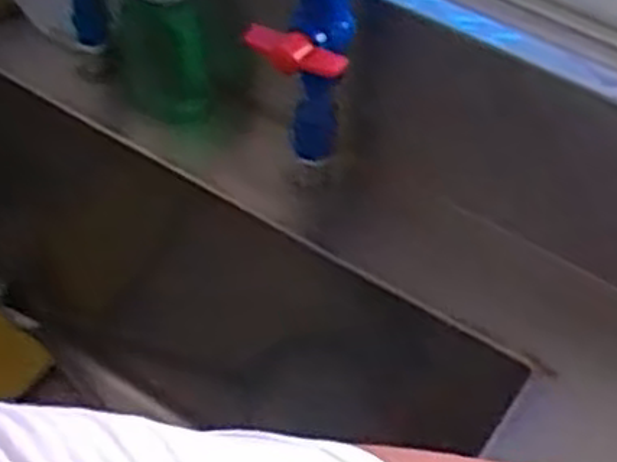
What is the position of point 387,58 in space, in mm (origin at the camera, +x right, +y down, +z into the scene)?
(50, -109, 652)

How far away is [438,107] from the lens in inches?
26.22

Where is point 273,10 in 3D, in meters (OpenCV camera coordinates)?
(-0.024, -0.149, 0.700)

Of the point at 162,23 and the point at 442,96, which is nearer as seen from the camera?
the point at 442,96

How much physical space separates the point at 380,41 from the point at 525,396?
0.772 ft

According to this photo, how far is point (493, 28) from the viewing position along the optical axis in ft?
2.069

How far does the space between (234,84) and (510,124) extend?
22.0 centimetres

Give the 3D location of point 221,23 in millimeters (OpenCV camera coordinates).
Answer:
(-61, -146, 726)

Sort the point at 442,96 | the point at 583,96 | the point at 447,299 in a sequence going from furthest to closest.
the point at 447,299 > the point at 442,96 > the point at 583,96

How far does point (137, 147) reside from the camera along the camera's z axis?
29.54 inches

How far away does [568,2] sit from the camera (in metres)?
0.677

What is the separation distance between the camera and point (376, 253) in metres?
0.727

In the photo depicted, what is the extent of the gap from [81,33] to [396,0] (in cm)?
25.6

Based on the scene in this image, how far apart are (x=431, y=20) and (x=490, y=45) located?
4.1cm

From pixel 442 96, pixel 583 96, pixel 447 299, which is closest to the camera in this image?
pixel 583 96

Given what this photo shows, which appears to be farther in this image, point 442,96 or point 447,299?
point 447,299

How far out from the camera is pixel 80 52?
31.14 inches

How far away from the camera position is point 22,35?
2.605ft

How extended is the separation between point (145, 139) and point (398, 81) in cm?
20.5

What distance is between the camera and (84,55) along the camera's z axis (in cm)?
79.0

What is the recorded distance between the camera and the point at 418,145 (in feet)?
2.266

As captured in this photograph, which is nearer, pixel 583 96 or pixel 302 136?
pixel 583 96

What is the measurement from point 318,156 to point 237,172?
6.1 centimetres
